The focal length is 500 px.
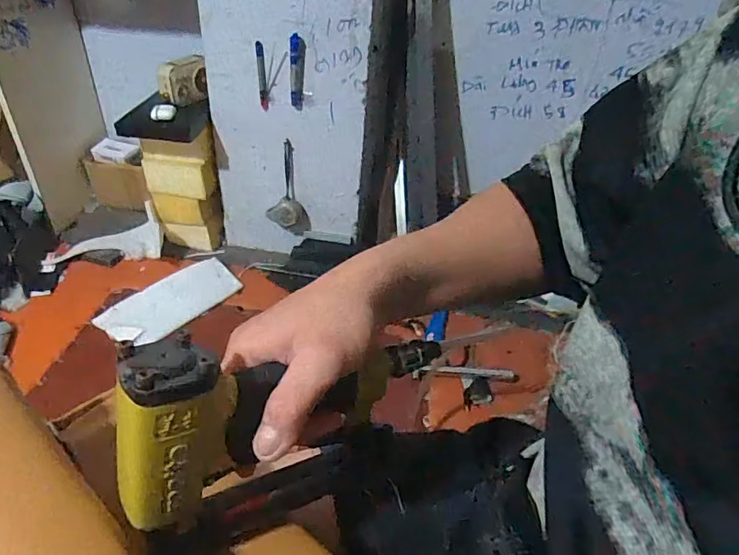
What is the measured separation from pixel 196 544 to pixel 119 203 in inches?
45.32

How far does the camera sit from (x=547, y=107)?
3.752 ft

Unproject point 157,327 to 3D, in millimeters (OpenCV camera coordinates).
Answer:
(-423, 98, 954)

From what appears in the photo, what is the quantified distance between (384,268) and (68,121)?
1.229 meters

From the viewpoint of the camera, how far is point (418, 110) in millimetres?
1101

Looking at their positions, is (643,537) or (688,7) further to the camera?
(688,7)

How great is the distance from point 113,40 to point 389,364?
1109 mm

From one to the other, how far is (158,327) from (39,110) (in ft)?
2.226

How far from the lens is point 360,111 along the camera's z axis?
3.181 ft

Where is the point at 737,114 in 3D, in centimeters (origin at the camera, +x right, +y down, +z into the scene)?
(16.5, -7.7, 25.7)

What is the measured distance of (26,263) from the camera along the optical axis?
102.8 centimetres

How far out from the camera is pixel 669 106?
0.306 meters

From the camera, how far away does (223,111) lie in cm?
96.4

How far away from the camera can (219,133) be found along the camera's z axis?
98.8 cm

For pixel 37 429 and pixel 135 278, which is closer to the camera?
pixel 37 429

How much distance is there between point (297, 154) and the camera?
1.010 meters

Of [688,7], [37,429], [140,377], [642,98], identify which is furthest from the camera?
[688,7]

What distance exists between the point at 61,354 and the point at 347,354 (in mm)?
882

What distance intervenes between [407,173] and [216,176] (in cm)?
42.7

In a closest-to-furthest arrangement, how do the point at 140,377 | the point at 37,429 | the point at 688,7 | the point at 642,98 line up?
1. the point at 140,377
2. the point at 37,429
3. the point at 642,98
4. the point at 688,7

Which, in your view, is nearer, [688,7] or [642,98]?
[642,98]

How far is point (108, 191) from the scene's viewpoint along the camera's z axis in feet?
3.920

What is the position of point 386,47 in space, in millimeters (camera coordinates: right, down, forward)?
(30, -480, 1029)
